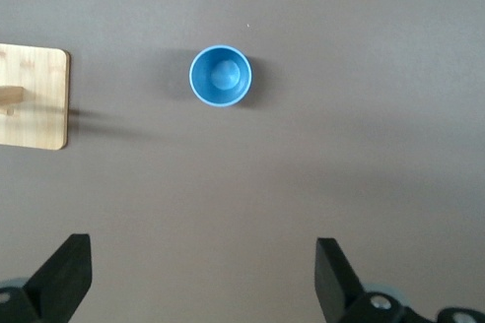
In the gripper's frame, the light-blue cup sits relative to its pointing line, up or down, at 9.2 cm up.
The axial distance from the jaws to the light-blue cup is 43.0 cm.
